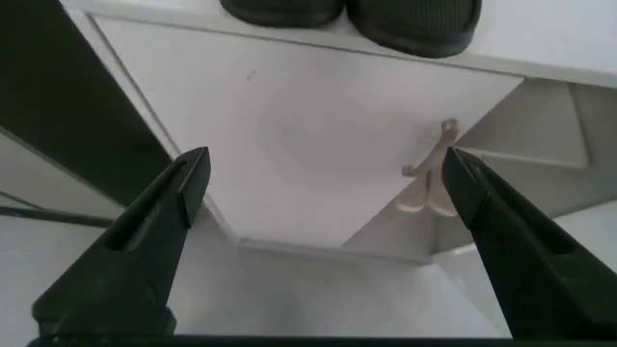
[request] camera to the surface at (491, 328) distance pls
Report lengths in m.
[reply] 0.737 meters
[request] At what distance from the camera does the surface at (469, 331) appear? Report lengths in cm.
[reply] 74.0 centimeters
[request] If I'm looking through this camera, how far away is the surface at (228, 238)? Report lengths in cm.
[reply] 77.4 centimeters
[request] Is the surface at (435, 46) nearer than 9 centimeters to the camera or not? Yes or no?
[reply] no
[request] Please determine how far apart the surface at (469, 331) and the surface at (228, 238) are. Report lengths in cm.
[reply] 62.3 centimeters
